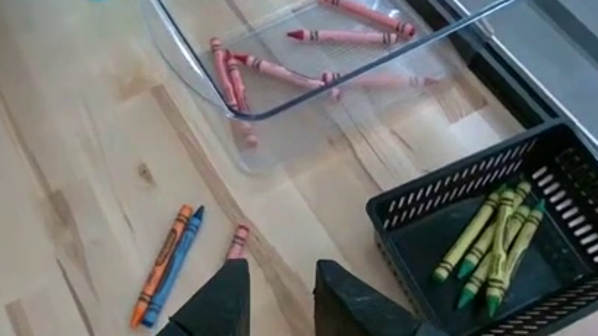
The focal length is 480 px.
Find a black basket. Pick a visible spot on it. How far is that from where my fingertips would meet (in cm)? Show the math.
Where the fingertips would meet: pixel (290, 286), depth ≈ 10.9 cm
Black basket: pixel (597, 254), depth ≈ 31.7 cm
Ahead = object depth - fingertip depth = 31.7 - 10.9 = 20.8 cm
Right of the fingertips ≈ 22.8 cm
Down from the fingertips ≈ 1.5 cm
Distance = √(ahead² + right² + down²) = √(20.8² + 22.8² + 1.5²) = 30.9 cm
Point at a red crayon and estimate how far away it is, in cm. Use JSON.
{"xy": [341, 2], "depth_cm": 41.4}
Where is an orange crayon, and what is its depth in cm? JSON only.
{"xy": [163, 265], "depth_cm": 32.7}
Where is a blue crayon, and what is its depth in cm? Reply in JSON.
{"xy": [158, 301], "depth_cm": 31.7}
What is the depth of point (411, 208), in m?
0.32
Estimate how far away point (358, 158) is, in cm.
36.3
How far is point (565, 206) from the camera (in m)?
0.33
